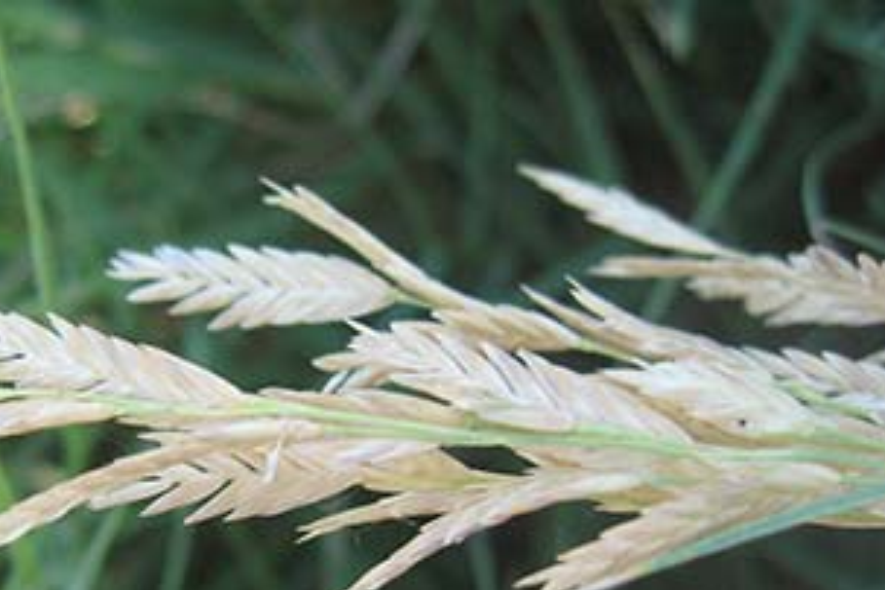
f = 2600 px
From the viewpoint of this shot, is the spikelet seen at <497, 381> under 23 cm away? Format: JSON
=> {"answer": true}
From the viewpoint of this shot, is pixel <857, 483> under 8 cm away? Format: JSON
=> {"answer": false}
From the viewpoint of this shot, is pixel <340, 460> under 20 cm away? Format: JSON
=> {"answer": true}
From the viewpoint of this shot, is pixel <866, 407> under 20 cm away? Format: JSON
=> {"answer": true}
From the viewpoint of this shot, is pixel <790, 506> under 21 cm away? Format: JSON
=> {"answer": true}
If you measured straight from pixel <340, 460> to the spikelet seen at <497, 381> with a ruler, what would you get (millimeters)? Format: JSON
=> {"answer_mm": 7}
